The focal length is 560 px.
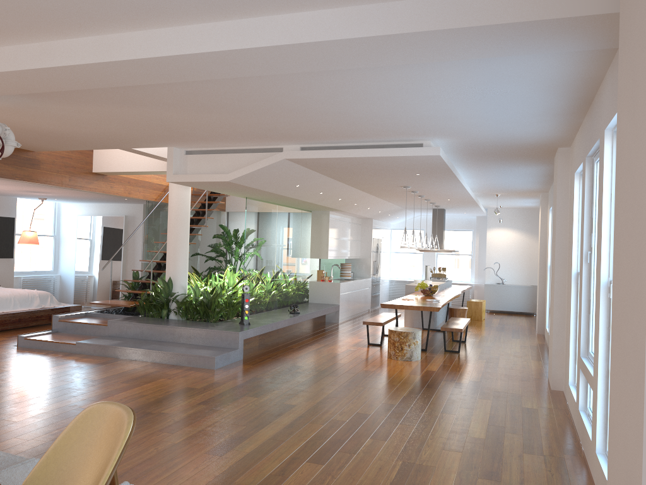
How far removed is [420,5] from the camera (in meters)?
2.90

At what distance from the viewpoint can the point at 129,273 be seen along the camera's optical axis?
12.5 m

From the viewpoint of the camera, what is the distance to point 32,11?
324 cm

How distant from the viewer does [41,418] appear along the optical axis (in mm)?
4651

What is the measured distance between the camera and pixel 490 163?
24.7ft

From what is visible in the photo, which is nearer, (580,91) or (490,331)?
(580,91)

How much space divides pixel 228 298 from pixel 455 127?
4.65 metres

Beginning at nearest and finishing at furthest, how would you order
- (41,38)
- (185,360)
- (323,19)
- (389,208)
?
1. (323,19)
2. (41,38)
3. (185,360)
4. (389,208)

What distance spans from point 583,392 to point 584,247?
4.00ft

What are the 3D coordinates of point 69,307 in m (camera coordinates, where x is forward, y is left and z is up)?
(10.19, 4.62, -1.19)

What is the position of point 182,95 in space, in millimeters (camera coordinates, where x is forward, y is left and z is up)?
(4607, 1161, 1208)

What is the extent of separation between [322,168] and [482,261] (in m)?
9.23

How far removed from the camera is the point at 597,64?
354 centimetres

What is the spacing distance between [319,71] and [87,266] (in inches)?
412

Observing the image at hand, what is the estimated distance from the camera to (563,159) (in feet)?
20.5

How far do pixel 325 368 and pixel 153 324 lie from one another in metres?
2.51

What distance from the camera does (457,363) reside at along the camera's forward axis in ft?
24.8

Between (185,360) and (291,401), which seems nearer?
(291,401)

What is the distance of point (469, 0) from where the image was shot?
9.26ft

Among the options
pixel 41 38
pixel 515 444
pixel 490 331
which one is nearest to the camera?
pixel 41 38

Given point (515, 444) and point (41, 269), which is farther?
point (41, 269)

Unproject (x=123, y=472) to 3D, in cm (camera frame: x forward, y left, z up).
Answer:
(361, 129, -148)

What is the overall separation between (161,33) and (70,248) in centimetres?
1087
